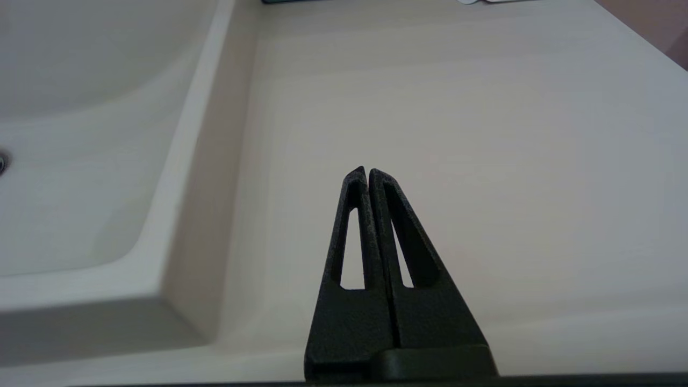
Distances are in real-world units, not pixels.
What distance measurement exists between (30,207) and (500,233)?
1.228ft

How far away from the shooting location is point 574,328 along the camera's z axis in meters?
0.174

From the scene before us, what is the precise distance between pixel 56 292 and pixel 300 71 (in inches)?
10.22

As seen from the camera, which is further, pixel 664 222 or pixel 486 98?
pixel 486 98

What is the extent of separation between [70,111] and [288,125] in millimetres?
285

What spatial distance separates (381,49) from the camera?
1.134 feet

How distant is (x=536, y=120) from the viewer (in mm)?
269

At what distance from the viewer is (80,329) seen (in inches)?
6.33

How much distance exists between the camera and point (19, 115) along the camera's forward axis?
1.276 feet

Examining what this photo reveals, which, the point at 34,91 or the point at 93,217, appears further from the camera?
the point at 34,91

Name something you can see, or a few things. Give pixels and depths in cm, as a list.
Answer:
- basin (80, 134): 35.8 cm
- counter (484, 107): 28.3 cm

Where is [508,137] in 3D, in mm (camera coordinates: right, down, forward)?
(123, -43, 260)

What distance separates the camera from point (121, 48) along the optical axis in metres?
0.364

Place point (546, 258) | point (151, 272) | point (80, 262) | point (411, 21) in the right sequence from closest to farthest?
point (151, 272)
point (546, 258)
point (80, 262)
point (411, 21)

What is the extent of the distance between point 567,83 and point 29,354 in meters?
0.414

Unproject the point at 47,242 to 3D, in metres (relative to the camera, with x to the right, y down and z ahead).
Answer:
(-0.232, 0.037, 0.266)

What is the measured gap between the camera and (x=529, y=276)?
19.3 cm

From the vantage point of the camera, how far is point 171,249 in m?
0.156
